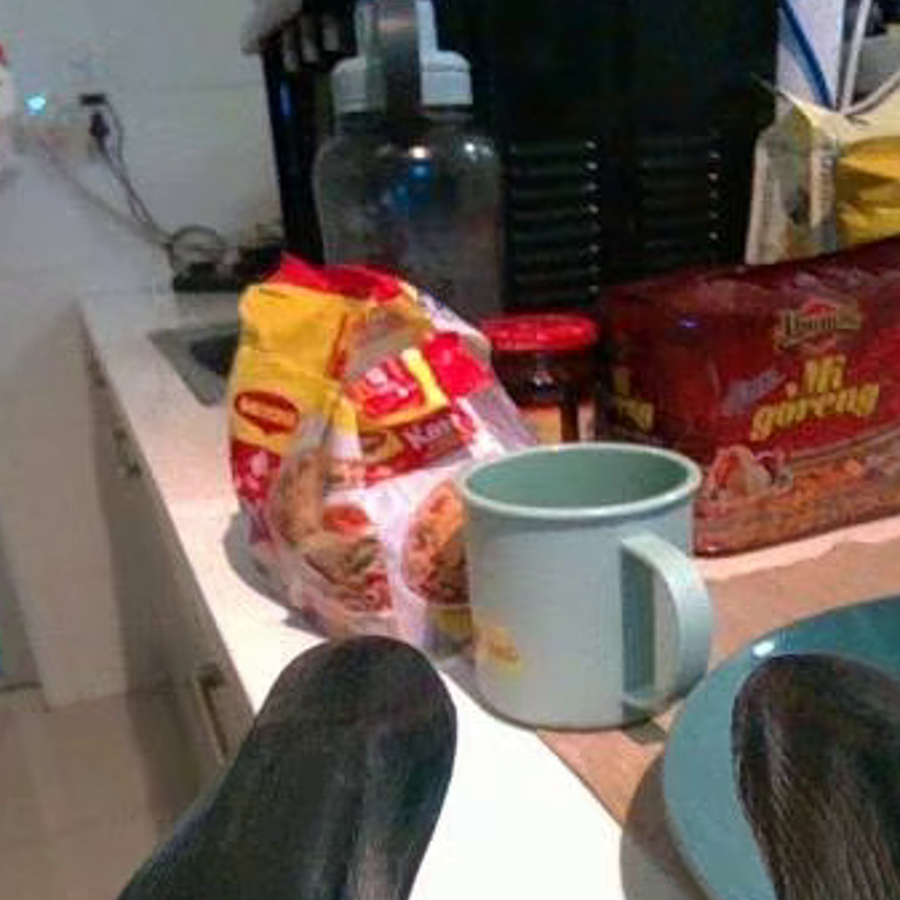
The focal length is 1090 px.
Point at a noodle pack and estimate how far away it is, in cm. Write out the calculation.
Position in the image: (802, 385)
Edge pixels: (788, 266), (829, 527)
Span in the image = √((829 − 788)² + (527 − 266)²) = 264 px
Physical span ≈ 12.1 cm
Distance from the camera = focal length × physical span / span in the image = 1090 × 12.1 / 264 = 50.0 cm
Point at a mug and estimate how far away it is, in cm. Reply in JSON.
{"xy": [575, 588], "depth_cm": 33.9}
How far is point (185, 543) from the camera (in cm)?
56.6
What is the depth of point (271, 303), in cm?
46.5
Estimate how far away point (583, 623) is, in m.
0.34
